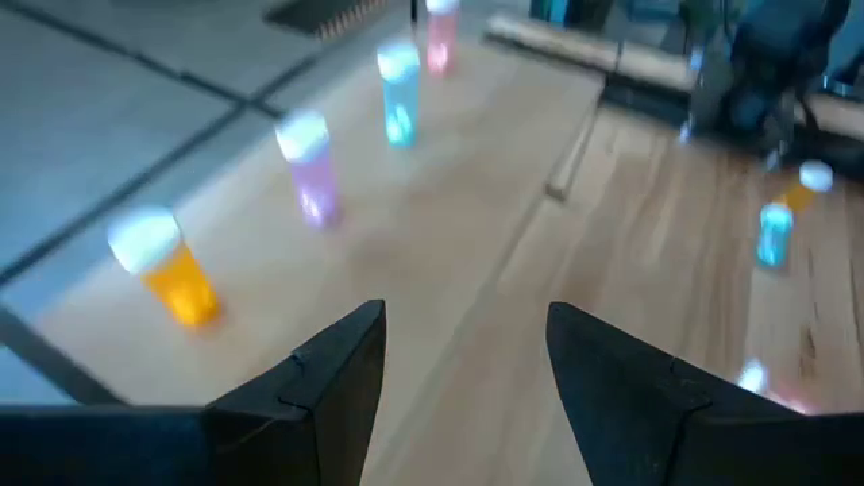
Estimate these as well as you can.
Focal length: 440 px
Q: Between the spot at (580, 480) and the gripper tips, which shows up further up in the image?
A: the gripper tips
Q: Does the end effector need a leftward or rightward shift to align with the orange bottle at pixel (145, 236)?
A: left
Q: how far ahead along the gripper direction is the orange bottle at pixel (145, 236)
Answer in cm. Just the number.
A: 7.7
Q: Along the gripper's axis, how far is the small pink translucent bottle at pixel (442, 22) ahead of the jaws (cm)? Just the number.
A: 30.4
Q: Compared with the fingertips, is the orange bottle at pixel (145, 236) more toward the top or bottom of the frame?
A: top
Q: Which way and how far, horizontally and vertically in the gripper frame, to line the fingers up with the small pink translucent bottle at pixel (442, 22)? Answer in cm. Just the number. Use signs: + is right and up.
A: [-0.5, 10.7]
